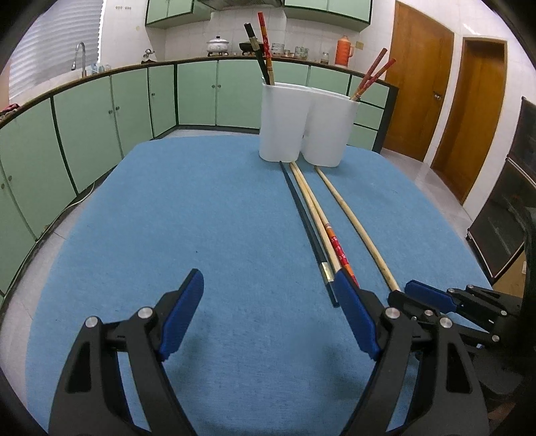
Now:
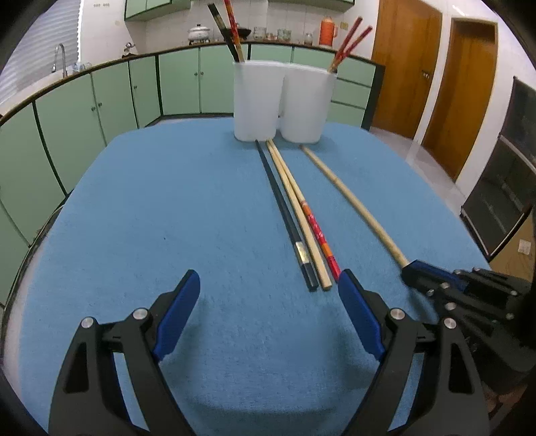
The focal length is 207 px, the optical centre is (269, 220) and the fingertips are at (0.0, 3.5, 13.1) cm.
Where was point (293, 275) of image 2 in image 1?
[319, 292]
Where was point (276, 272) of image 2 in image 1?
[305, 288]
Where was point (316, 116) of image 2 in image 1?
[338, 142]
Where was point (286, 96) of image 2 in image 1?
[311, 120]
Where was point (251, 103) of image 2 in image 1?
[279, 125]
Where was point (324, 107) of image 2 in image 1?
[346, 133]
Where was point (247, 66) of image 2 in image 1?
[277, 89]
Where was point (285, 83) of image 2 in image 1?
[311, 108]
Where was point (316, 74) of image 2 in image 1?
[342, 101]
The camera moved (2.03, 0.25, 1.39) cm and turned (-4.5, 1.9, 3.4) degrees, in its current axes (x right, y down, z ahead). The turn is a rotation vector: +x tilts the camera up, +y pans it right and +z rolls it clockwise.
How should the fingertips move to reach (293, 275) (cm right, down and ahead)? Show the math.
Match in image 1: (319, 292)
Lens distortion: too large to triangulate
Depth by eye ≈ 14.6 cm
Right of the camera ≈ 1.7 cm
Down from the camera ≈ 4.1 cm
Offset = (right, down, depth) - fingertips = (1.7, 4.1, 14.6) - (0.0, 3.5, 13.1) = (1.7, 0.6, 1.5) cm
Between the fingers? maybe
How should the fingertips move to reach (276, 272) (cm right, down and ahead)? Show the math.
Match in image 1: (305, 288)
Lens distortion: small
Corrected for the turn = (305, 288) rotated by (4.5, -1.9, -3.4) degrees = (301, 268)
Disparity in x = 301 - 276 = 25 px
Pixels from centre = 301 - 269 = 32 px
Depth = (focal length · move right - pixels from centre · move ahead) / disparity = (207 · 2.03 - 32 · 1.39) / 25 = (420.21 - 44.48) / 25 = 375.73 / 25 = 15.0 cm
Right of the camera = (x - centre x) · depth / focal length = (276 - 269) · 15.0 / 207 = 0.5 cm
Down from the camera = (y - centre y) · depth / focal length = (272 - 220) · 15.0 / 207 = 3.8 cm
Offset = (right, down, depth) - fingertips = (0.5, 3.8, 15.0) - (0.0, 3.5, 13.1) = (0.5, 0.3, 1.9) cm
Between the fingers? no
